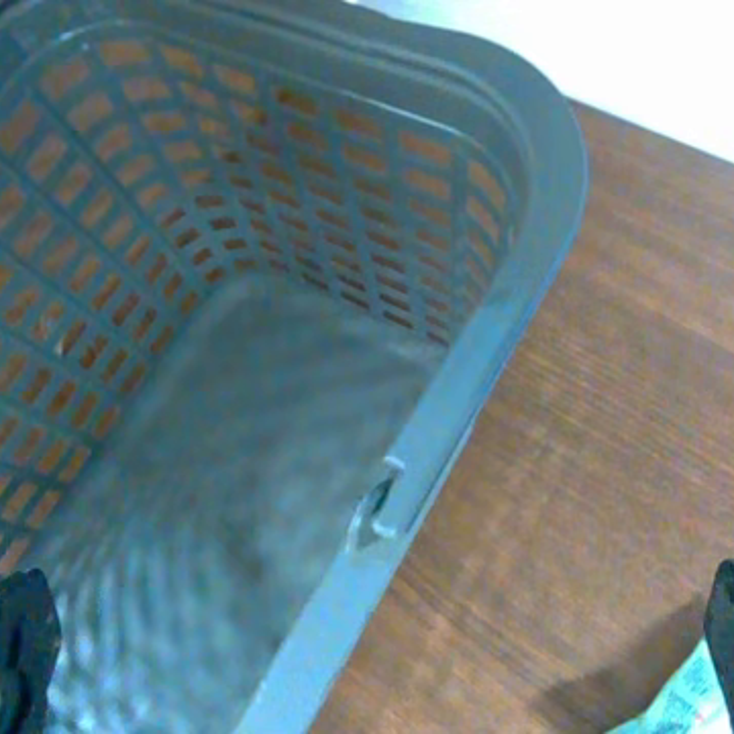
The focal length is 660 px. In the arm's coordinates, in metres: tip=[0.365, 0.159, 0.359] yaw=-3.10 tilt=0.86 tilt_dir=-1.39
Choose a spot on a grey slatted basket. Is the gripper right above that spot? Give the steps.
Grey slatted basket: at (508, 266)
Where the gripper would land: (479, 636)
Offset right in the picture ≈ 0.025 m
Offset up in the picture ≈ 0.108 m
Picture right, in the arm's axes = (cos(yaw), sin(yaw)) = (cos(-3.10), sin(-3.10)) = (-0.999, -0.042)
Picture up, in the arm's axes = (-sin(yaw), cos(yaw)) = (0.042, -0.999)
Move = offset right × picture right + offset up × picture up = 0.025 × (-0.999, -0.042) + 0.108 × (0.042, -0.999) = (-0.020, -0.109) m
Target = tip + move = (0.365, 0.159) + (-0.020, -0.109) = (0.345, 0.050) m
Length of the move = √((-0.020)² + (-0.109)²) = 0.111 m
Lined up (within 0.02 m)? 0.111 ≥ 0.02, so no
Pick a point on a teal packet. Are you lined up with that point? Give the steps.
Teal packet: at (661, 702)
Where the gripper would land: (479, 636)
Offset right in the picture ≈ 0.109 m
Offset up in the picture ≈ -0.038 m
Picture right, in the arm's axes = (cos(yaw), sin(yaw)) = (cos(-3.10), sin(-3.10)) = (-0.999, -0.042)
Picture up, in the arm's axes = (-sin(yaw), cos(yaw)) = (0.042, -0.999)
Move = offset right × picture right + offset up × picture up = 0.109 × (-0.999, -0.042) + (-0.038) × (0.042, -0.999) = (-0.110, 0.033) m
Target = tip + move = (0.365, 0.159) + (-0.110, 0.033) = (0.255, 0.192) m
Length of the move = √((-0.110)² + 0.033²) = 0.115 m
Lined up (within 0.02 m)? 0.115 ≥ 0.02, so no
